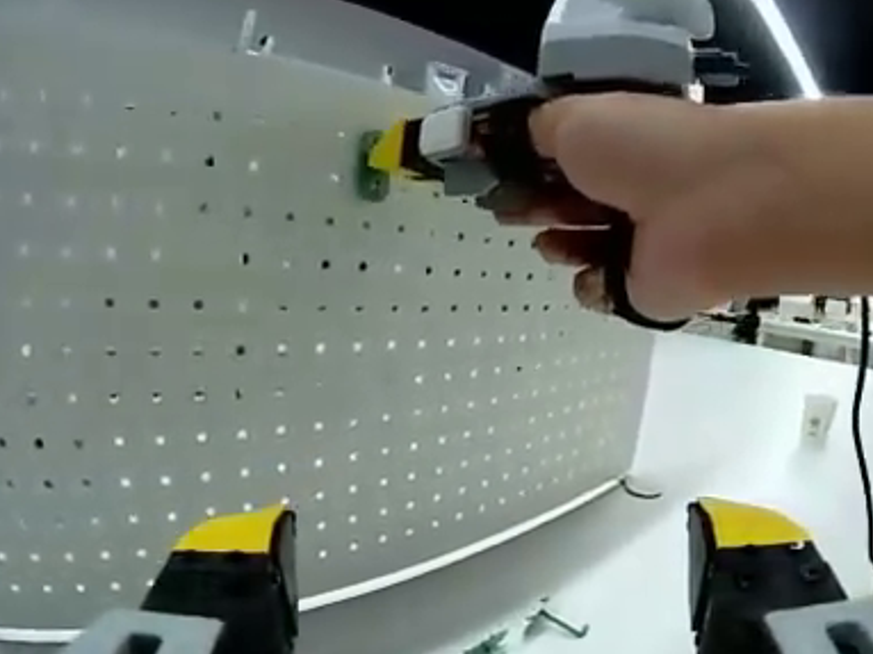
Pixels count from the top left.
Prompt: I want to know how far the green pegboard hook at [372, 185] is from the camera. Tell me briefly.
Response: Somewhere near 290 millimetres.

